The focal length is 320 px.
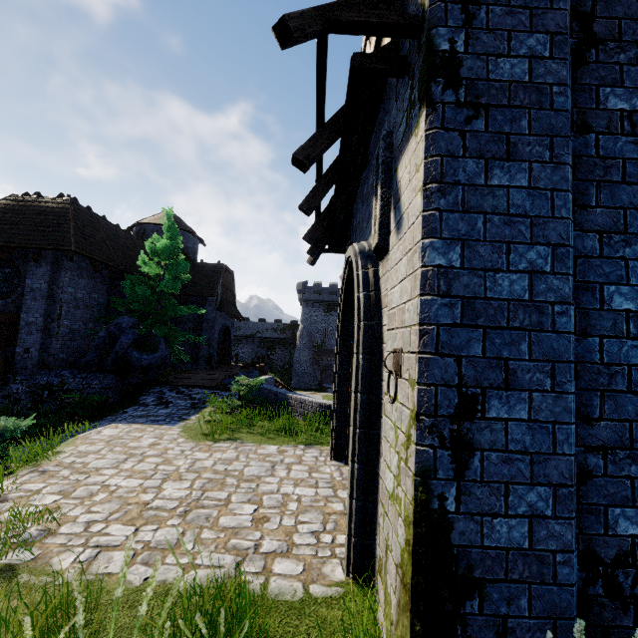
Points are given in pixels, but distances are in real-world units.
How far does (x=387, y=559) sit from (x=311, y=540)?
1.67 metres

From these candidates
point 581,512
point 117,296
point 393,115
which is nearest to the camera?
point 581,512

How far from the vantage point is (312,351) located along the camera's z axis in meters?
51.3

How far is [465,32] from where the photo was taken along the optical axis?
218 cm

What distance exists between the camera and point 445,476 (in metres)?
1.92

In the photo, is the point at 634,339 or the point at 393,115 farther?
the point at 393,115

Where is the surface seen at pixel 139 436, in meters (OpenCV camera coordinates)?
(-4.22, 2.74, 7.47)

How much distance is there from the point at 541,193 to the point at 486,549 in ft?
7.36

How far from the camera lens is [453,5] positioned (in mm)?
2195

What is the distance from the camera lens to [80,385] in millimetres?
13383

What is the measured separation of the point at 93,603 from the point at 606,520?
13.4 feet

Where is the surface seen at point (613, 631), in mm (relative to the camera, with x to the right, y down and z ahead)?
(1899, 2015, 2057)

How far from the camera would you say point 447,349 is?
1990mm

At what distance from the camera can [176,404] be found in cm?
1152

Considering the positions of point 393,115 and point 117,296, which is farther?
point 117,296

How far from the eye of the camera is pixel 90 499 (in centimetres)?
450

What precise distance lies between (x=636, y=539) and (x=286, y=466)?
16.6ft

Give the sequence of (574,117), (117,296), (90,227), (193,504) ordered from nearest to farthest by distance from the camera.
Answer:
(574,117) → (193,504) → (90,227) → (117,296)

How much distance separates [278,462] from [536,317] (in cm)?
561

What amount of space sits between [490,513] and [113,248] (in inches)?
821

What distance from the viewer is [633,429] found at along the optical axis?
2170mm

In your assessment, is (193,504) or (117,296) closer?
(193,504)

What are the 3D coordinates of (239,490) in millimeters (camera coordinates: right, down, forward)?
(-1243, 2697, 5004)
